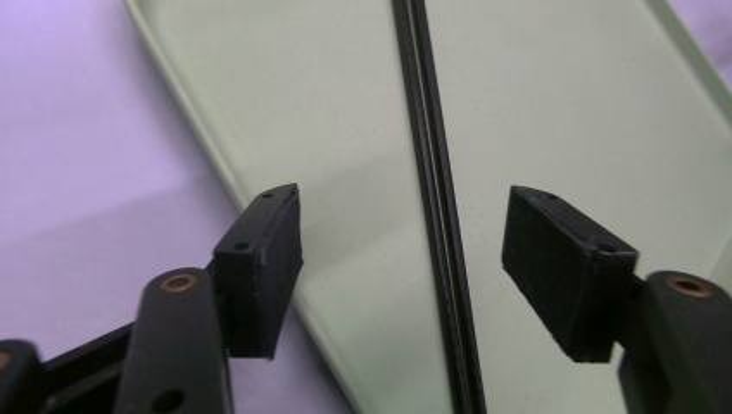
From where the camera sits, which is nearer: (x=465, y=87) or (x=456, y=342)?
(x=456, y=342)

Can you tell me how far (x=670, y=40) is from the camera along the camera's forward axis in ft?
0.999

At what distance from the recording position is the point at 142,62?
130 mm

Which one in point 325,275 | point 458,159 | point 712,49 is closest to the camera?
point 325,275

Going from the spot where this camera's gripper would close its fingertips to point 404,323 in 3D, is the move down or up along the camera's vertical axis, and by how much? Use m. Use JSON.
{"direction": "down", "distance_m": 0.039}

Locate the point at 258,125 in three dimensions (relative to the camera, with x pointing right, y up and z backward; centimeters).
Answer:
(-3.8, 2.9, -13.3)

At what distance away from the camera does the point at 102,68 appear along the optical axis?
124mm

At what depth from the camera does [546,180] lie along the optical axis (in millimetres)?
189

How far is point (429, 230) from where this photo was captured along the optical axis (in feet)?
0.489

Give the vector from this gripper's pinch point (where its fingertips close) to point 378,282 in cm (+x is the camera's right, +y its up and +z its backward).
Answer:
(-0.5, -2.5, -2.2)

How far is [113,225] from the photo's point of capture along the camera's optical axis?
0.364 feet

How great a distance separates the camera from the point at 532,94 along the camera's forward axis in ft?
0.681

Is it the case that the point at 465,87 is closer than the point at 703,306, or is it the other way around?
the point at 703,306

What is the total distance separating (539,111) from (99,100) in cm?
20.1

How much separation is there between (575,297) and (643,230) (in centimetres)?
18.3

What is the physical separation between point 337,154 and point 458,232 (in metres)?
0.059

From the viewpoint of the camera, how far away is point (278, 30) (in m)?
0.150

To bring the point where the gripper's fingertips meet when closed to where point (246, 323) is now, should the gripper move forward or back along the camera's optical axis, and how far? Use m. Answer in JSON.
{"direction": "back", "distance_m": 0.040}

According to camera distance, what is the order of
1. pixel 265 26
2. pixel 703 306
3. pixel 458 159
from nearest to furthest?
pixel 703 306 < pixel 265 26 < pixel 458 159

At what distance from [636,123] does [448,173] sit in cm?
17.1

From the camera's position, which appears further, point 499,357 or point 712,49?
point 712,49

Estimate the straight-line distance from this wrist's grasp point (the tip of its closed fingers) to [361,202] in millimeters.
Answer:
31

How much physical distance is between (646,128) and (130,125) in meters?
0.295

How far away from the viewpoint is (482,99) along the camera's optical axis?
0.617 feet

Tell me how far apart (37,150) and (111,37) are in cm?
4.7

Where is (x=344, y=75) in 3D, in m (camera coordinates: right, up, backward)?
(-0.009, 0.055, -0.156)

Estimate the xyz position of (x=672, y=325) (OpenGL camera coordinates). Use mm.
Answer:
(47, -18, -57)
